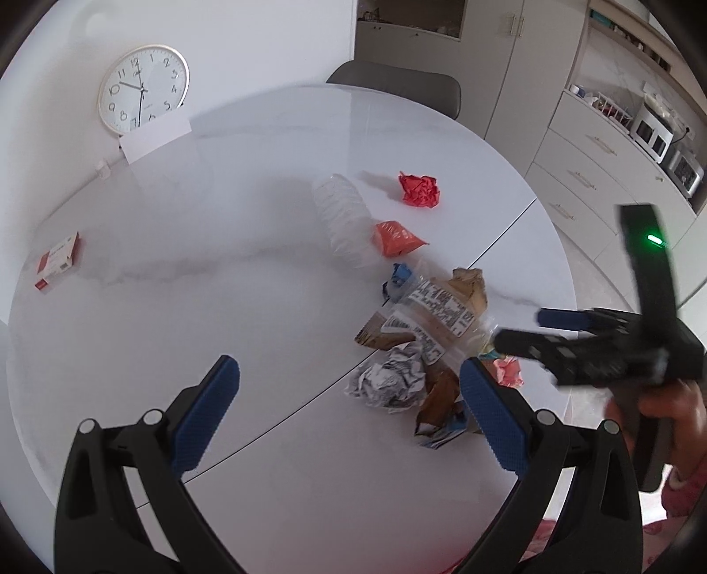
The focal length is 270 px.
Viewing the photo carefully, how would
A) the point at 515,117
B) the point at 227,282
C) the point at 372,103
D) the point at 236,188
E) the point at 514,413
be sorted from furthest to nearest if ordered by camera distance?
the point at 515,117 > the point at 372,103 > the point at 236,188 > the point at 227,282 > the point at 514,413

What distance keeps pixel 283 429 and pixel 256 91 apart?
0.88 m

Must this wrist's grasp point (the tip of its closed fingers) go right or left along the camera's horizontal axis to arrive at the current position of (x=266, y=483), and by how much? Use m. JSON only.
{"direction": "left", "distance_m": 0.073}

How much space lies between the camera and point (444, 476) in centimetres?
20.0

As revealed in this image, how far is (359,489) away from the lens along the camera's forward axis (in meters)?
0.19

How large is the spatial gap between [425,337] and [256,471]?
0.20 metres

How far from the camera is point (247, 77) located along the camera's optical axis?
58.7 cm

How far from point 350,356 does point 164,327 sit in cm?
21.8

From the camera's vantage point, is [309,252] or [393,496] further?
[309,252]

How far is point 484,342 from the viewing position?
258 mm

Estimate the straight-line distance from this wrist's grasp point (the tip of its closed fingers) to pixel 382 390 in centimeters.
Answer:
10.1

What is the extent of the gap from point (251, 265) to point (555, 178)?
1.93m

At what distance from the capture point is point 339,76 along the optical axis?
752mm

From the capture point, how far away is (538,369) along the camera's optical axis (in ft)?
0.84

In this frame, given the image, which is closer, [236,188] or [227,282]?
[227,282]

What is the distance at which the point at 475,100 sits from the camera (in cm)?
143.4

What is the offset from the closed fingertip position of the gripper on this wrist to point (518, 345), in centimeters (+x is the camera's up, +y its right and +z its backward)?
(-0.2, 11.0, -1.7)

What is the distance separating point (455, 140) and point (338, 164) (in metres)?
0.31

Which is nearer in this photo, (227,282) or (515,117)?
(227,282)

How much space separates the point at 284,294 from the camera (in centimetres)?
29.6

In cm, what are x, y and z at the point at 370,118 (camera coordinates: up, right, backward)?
(40.7, 5.6, -56.0)

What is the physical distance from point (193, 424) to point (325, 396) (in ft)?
0.60

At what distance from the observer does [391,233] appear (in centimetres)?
32.1

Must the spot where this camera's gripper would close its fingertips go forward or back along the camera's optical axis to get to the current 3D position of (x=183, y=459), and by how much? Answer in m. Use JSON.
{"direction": "back", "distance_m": 0.072}

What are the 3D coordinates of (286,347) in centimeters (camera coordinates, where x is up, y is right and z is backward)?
(-5.9, -6.1, -26.4)

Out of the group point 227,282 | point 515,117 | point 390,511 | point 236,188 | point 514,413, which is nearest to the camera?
point 514,413

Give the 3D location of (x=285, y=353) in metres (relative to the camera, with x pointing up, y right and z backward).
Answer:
(-0.065, -0.062, -0.261)
